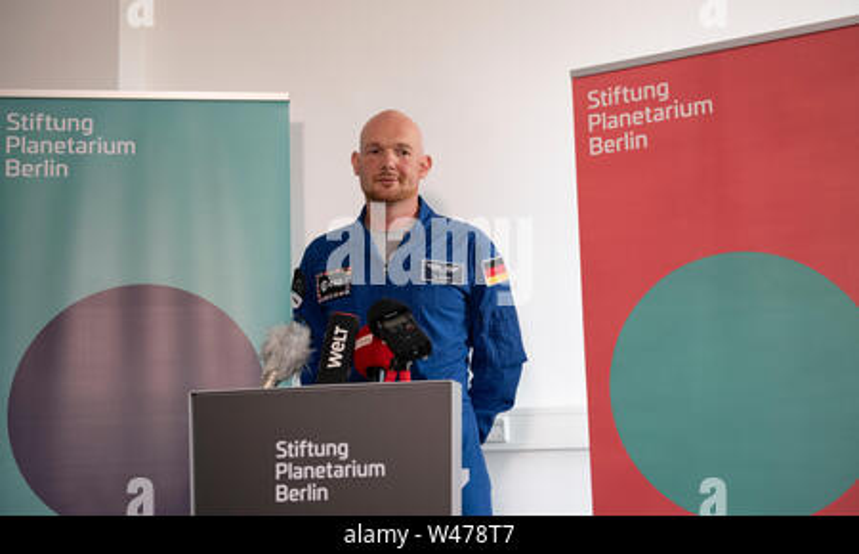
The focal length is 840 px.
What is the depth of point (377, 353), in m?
1.704
